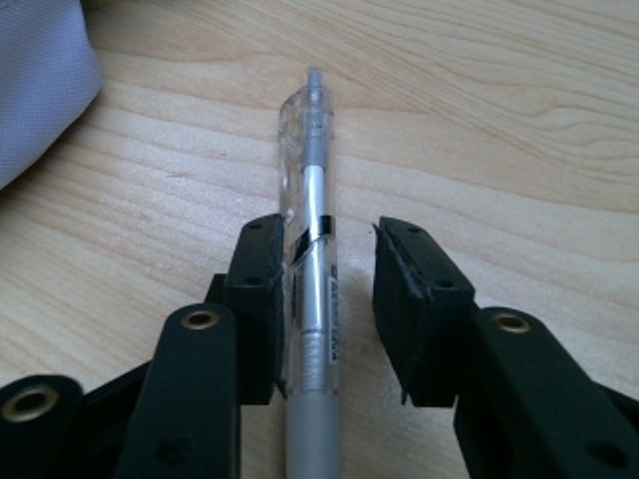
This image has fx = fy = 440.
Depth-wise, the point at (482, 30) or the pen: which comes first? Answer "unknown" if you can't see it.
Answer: the pen
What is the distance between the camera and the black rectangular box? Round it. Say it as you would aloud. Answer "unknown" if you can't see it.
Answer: unknown
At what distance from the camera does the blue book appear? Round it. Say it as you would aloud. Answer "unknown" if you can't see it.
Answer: unknown
